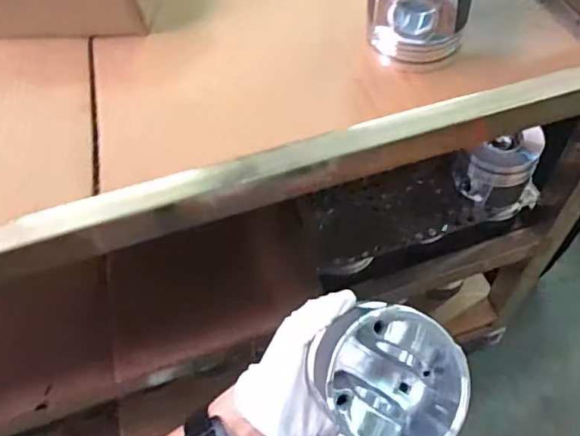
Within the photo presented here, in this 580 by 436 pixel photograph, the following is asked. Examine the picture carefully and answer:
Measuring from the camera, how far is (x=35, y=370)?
0.595 m

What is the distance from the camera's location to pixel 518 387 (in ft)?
4.340

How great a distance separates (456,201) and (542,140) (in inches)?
5.17

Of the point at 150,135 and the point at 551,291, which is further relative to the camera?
the point at 551,291

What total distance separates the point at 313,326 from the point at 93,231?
0.174 metres

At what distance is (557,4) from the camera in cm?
49.3

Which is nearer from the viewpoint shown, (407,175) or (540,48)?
(540,48)

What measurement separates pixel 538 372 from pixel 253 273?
3.431 feet

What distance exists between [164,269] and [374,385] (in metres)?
0.276

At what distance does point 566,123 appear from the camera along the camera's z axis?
543mm

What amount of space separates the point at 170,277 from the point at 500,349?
1.079 meters

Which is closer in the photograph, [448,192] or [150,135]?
[150,135]

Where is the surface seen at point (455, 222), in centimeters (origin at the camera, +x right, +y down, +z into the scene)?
(20.8, 0.4, 63.1)

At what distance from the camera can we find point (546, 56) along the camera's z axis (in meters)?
0.459

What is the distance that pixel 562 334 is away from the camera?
1325 mm

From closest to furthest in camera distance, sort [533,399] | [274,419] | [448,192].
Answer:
[274,419], [448,192], [533,399]

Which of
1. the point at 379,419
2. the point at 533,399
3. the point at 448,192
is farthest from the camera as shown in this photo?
the point at 533,399

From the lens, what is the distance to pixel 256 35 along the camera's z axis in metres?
0.508

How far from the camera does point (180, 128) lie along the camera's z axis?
471 millimetres

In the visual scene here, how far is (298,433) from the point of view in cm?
41.1

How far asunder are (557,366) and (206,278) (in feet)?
3.624

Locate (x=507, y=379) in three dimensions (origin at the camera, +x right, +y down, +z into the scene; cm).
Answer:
(56.1, 40.8, 134.0)

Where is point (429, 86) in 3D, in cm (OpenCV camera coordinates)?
(13.1, -12.4, 45.9)
